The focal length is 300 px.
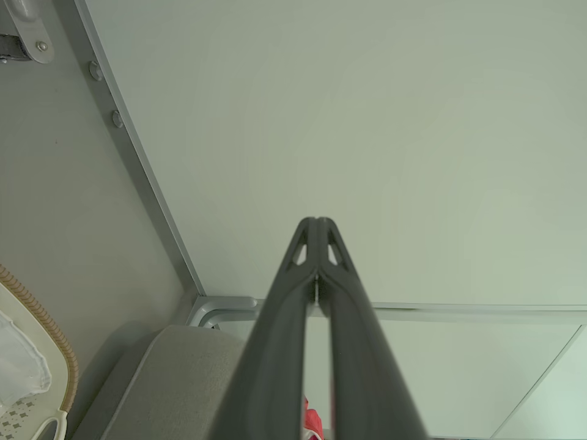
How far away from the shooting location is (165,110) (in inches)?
23.56

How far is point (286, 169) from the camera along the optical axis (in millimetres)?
641

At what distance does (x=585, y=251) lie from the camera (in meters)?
0.633

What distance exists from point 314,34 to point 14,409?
0.700m

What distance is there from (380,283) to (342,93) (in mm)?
516

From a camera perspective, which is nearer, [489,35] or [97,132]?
[489,35]

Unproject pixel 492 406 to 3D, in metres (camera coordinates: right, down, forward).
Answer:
(0.759, 0.713, 1.086)

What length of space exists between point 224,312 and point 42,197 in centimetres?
58.2

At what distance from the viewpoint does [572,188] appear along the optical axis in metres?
0.548

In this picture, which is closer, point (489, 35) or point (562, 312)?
point (489, 35)

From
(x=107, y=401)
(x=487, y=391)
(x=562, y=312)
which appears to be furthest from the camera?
(x=487, y=391)

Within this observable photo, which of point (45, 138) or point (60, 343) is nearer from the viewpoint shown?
point (60, 343)

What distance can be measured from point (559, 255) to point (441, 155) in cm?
40.4

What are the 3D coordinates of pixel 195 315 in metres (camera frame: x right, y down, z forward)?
(-0.300, 0.296, 0.943)

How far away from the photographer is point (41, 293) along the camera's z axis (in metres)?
0.516

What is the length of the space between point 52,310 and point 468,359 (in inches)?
43.35

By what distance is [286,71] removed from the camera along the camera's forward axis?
0.520 m

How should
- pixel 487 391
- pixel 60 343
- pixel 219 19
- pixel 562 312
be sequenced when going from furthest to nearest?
pixel 487 391, pixel 562 312, pixel 219 19, pixel 60 343

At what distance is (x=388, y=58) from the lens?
47.8 cm

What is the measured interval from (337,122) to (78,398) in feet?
2.400

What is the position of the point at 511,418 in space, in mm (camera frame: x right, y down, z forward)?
(875, 803, 1131)

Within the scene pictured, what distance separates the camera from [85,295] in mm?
606

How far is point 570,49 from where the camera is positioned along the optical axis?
0.417 metres
